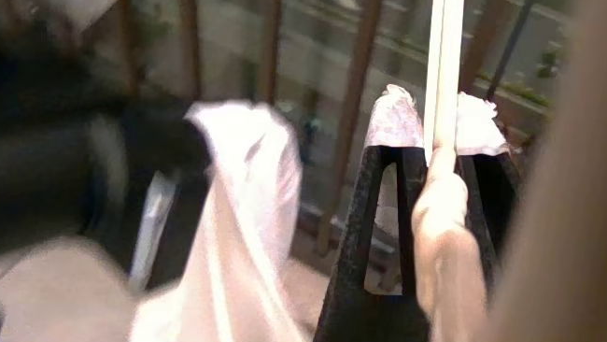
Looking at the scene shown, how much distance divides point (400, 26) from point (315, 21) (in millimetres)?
121

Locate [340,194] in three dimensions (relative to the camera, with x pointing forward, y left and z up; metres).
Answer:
(0.984, -0.061, -0.037)

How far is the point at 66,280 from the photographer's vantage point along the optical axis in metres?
1.39

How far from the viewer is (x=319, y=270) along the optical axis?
3.627 feet

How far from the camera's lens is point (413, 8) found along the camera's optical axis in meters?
0.67

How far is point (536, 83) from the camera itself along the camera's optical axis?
2.146ft

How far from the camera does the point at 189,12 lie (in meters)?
0.86

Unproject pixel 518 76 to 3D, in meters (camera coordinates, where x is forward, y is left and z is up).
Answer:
(0.656, -0.243, 0.107)

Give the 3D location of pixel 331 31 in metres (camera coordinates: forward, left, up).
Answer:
(0.763, -0.035, 0.178)

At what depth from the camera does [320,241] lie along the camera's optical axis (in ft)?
3.51

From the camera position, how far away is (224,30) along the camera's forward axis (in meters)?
0.88

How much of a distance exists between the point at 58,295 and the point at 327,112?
0.82 meters

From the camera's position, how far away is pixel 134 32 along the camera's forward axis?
989 millimetres

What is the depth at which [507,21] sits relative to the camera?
611 millimetres
